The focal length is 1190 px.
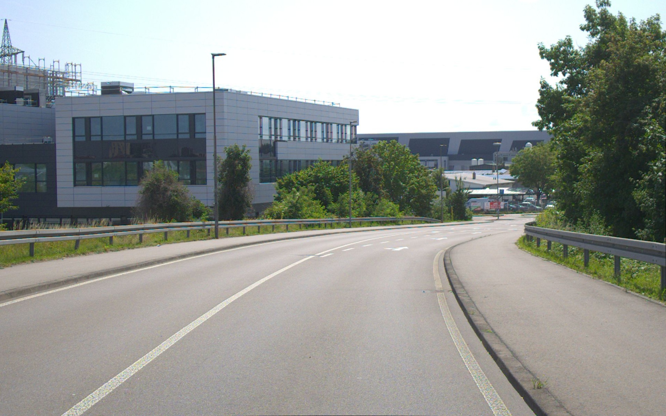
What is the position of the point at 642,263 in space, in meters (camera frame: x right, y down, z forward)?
(5.49, 1.05, 20.94)

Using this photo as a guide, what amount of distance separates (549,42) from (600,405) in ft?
149

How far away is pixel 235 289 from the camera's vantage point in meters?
20.2

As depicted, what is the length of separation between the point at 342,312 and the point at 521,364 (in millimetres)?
5871

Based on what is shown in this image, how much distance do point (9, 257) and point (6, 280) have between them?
6608 mm

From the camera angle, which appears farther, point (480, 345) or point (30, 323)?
point (30, 323)

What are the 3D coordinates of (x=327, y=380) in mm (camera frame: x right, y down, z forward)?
(-25, 1464, 9892)

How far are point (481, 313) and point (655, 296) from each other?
301 centimetres

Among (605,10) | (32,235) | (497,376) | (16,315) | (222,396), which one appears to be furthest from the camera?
(605,10)

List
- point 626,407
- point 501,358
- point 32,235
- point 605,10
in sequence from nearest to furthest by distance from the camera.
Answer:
1. point 626,407
2. point 501,358
3. point 32,235
4. point 605,10

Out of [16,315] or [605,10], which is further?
[605,10]

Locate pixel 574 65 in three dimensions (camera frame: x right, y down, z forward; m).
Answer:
(10.55, -5.97, 51.54)

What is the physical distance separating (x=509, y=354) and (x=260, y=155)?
60.9 metres

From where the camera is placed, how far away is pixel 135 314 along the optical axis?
15743 mm

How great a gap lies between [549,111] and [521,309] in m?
36.3

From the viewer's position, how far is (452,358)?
1145 cm

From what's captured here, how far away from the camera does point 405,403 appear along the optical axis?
349 inches

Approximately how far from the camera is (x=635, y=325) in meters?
13.1

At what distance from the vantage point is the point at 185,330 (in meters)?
13.7

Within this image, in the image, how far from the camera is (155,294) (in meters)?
18.9

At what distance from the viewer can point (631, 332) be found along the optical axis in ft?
41.3

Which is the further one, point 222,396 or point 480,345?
point 480,345

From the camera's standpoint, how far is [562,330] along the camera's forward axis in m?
13.0
